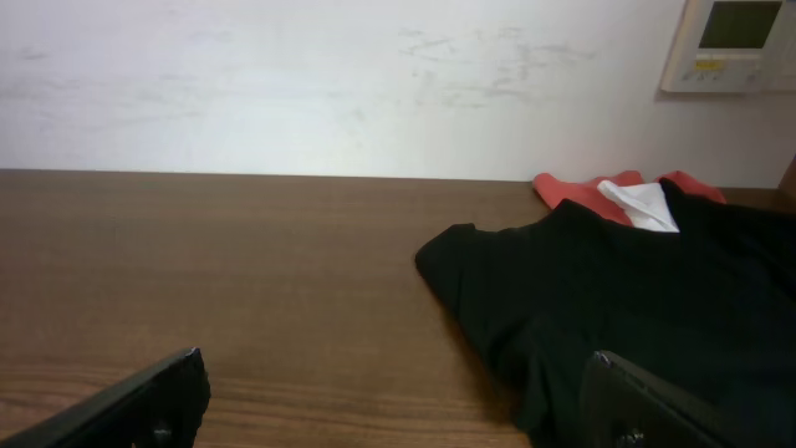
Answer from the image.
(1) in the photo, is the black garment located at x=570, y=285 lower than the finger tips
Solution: No.
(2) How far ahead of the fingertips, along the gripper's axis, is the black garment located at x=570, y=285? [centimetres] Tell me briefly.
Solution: 25 centimeters forward.
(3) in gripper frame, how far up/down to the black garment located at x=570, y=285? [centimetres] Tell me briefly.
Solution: It's 14 centimeters down in the gripper's frame.
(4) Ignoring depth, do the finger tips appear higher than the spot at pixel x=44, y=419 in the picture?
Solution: Yes.
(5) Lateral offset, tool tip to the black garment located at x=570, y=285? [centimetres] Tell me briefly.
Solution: Best guess: 16 centimeters right.
